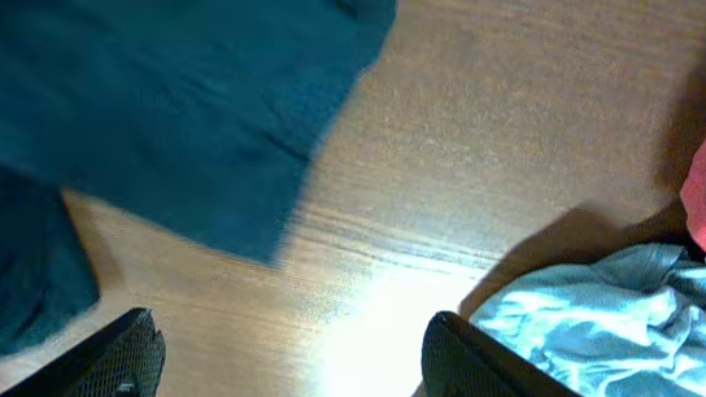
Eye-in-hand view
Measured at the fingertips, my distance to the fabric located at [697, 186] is 340 millimeters.
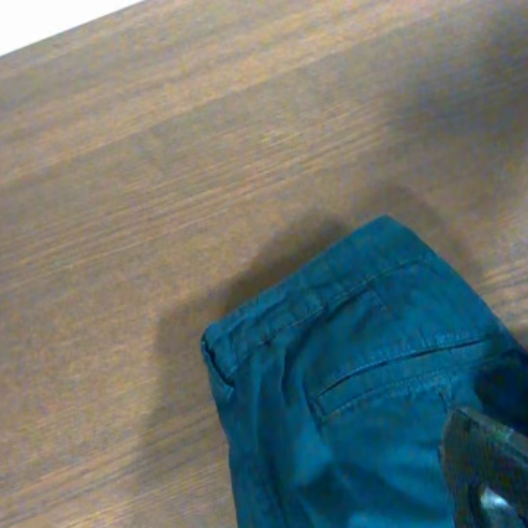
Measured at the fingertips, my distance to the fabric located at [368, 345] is 223 millimeters.
